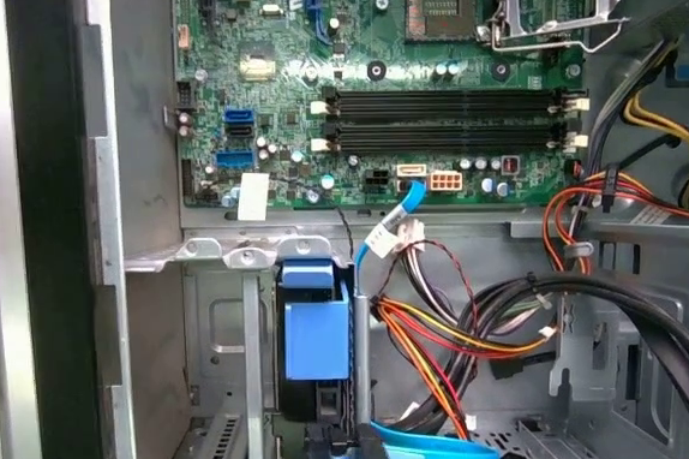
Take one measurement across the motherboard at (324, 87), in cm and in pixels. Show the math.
Real size ≈ 24.5 cm
Opposite edges: (177, 87), (580, 87)
Size in the image = 580 − 177 = 403 px
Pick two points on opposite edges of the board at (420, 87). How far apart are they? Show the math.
Real size ≈ 23.9 cm
Opposite edges: (187, 87), (580, 87)
Size in the image = 580 − 187 = 393 px
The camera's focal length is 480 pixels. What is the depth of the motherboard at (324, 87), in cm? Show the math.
Distance = focal length × real size ÷ size in the image = 480 × 24.5 ÷ 403 = 29.2 cm
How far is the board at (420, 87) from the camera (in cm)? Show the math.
Distance = focal length × real size ÷ size in the image = 480 × 23.9 ÷ 393 = 29.2 cm
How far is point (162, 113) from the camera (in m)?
0.267
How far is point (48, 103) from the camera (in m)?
0.135
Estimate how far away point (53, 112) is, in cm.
13.6
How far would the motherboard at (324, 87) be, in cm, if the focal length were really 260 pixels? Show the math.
Distance = focal length × real size ÷ size in the image = 260 × 24.5 ÷ 403 = 15.8 cm
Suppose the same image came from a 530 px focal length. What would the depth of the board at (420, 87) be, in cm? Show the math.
Distance = focal length × real size ÷ size in the image = 530 × 23.9 ÷ 393 = 32.2 cm
